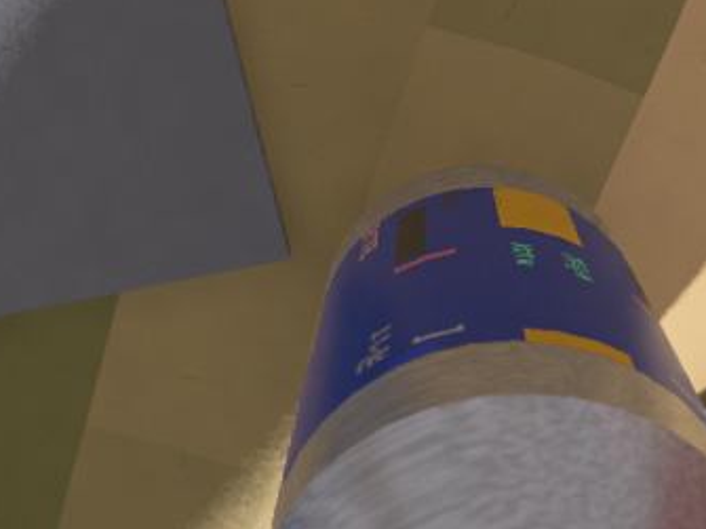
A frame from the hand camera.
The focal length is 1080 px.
Operator: whats closer to the camera the bottle located at (506,490) or the spot at pixel (612,24)
Answer in JSON.
Robot: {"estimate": "bottle located at (506,490)"}
Operator: What's the camera's distance to the tile located at (17,72), in inches? Answer in JSON.
Robot: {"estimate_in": 7.5}
Operator: How far into the scene is the spot at pixel (401,127), counting from the camera, in inches? Answer in JSON.
Robot: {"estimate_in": 7.6}
Operator: Distance between the tile located at (17,72) and the bottle located at (506,490) please
Use inches. Answer in JSON.
Robot: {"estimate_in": 5.0}
Operator: Depth of the spot at pixel (643,209) from the viewer, in inches? Answer in JSON.
Robot: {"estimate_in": 7.7}
Operator: Is the spot at pixel (401,329) less than 4 inches away from where the picture was taken? Answer in JSON.
Robot: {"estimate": false}
Operator: distance camera the spot at pixel (548,167)
Use inches. Answer in JSON.
Robot: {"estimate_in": 7.6}
Operator: How far away does the spot at pixel (24,144) sit from the point where this was shot, in inches? Answer in JSON.
Robot: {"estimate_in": 7.7}
